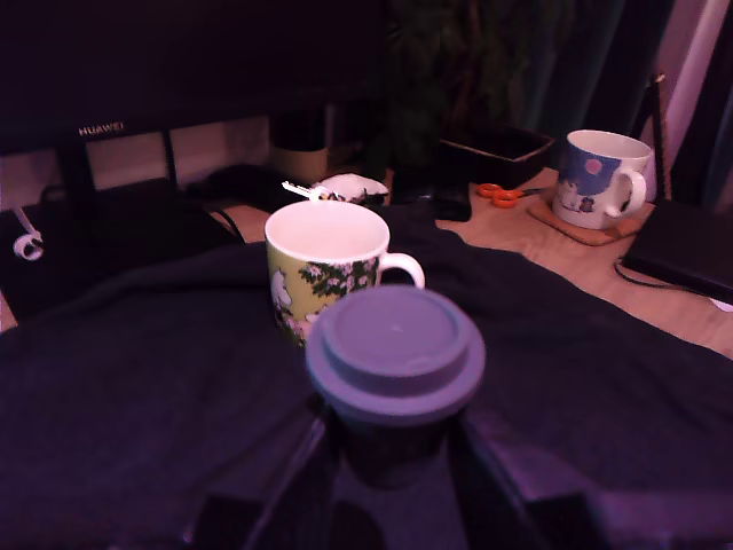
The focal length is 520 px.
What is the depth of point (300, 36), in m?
0.443
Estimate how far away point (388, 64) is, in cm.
56.2
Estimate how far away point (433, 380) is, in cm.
9.2
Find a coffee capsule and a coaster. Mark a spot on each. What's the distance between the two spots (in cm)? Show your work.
Coffee capsule: at (394, 356), depth ≈ 9.4 cm
Coaster: at (572, 224), depth ≈ 54.6 cm
Offset across the image ≈ 22.1 cm
Depth offset = 54.6 − 9.4 = 45.2 cm
Total distance = √(offset across the image² + depth offset²) = √(22.1² + 45.2²) = 50.3 cm
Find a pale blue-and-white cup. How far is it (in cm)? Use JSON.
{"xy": [598, 179], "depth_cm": 51.0}
